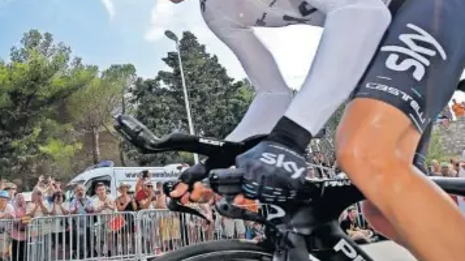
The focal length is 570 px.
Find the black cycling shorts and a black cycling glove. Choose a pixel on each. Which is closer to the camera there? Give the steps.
Black cycling shorts: pixel (425, 46), depth ≈ 123.4 cm
Black cycling glove: pixel (276, 165), depth ≈ 106.4 cm
Comparison: 106.4 < 123.4
Answer: black cycling glove
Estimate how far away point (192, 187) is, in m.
1.272
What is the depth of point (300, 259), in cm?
119.1
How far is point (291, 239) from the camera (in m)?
1.205
